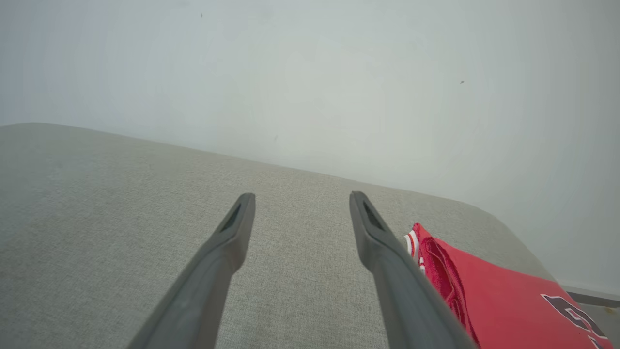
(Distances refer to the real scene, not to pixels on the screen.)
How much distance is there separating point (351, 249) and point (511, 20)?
0.53 metres

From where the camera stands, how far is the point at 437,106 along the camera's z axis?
503 millimetres

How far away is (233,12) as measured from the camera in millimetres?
482

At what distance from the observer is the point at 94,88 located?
600 mm

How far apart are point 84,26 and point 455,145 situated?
3.028 ft

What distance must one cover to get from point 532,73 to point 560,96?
81 mm

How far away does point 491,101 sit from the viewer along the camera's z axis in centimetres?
48.1

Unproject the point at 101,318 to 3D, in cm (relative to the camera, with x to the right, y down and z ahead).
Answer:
(-16.2, 9.7, 17.5)

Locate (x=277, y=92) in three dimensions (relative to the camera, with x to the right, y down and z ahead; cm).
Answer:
(-7.5, -23.0, 53.9)

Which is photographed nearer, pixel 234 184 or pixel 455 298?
pixel 455 298

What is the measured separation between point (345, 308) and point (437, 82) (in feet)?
1.60

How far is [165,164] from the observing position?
1.225ft

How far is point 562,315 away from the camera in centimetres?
21.8

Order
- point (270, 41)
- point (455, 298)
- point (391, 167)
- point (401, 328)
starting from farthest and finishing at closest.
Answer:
point (391, 167) → point (270, 41) → point (455, 298) → point (401, 328)

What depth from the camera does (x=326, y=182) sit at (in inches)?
16.27

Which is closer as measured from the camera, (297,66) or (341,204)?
(341,204)

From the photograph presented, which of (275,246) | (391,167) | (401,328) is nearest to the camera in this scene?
(401,328)

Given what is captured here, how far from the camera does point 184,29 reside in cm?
50.8

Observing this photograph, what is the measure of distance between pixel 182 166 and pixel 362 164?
0.40 m

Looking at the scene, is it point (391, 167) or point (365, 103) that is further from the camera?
point (391, 167)

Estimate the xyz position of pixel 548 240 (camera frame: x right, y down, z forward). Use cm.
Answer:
(62.7, 12.7, 59.3)

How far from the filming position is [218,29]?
1.640 ft

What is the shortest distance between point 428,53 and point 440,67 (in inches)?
1.46
